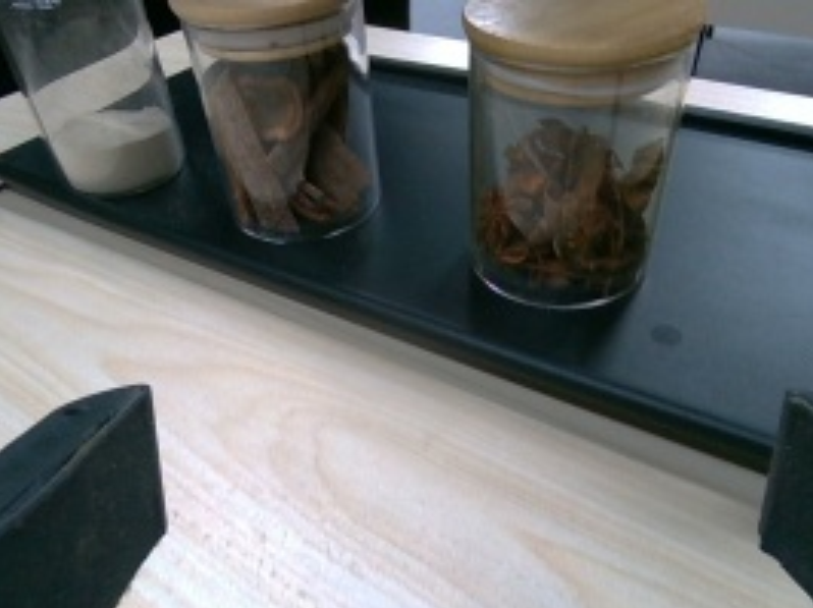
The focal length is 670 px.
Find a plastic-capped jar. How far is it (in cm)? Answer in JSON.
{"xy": [579, 65], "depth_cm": 17.1}
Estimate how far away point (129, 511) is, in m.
0.072
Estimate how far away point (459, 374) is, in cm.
22.2
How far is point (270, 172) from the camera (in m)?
0.250
